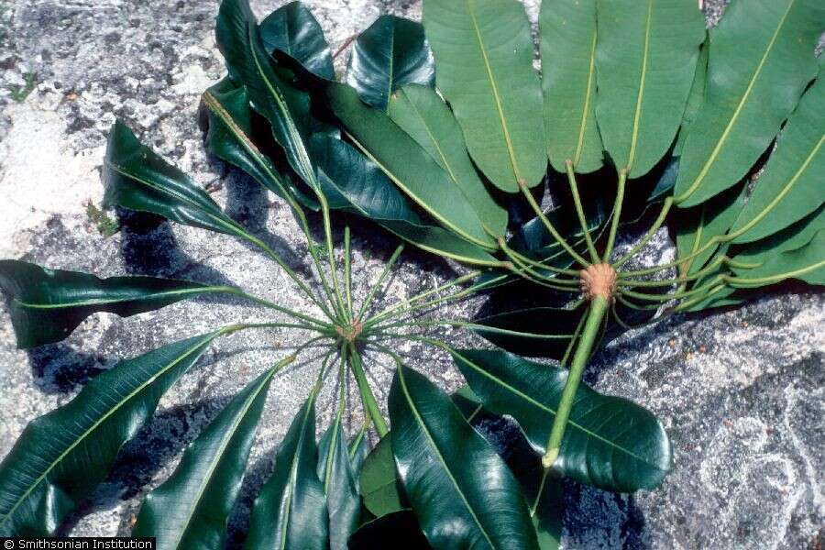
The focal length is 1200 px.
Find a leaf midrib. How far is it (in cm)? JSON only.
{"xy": [554, 412], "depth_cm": 83.6}
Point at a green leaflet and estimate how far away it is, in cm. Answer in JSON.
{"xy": [591, 423], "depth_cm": 81.4}
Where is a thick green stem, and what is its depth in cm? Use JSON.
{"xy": [575, 376], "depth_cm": 82.7}
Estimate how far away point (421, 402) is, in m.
0.862
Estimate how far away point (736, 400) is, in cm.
92.5
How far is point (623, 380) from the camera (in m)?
0.937
